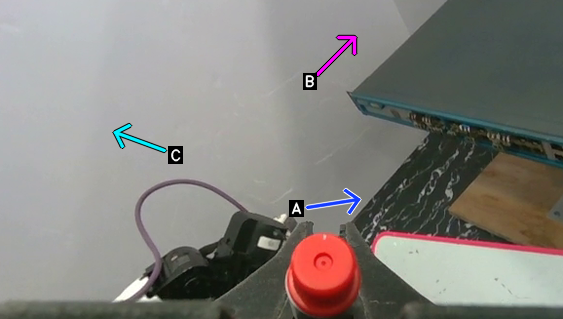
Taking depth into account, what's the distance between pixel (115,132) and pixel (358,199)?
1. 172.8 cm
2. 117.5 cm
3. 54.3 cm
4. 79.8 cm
3
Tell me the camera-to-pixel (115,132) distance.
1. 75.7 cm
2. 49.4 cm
1
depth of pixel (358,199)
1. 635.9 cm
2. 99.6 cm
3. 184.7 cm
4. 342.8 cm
2
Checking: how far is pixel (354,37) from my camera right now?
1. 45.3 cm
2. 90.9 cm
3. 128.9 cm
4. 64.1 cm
2
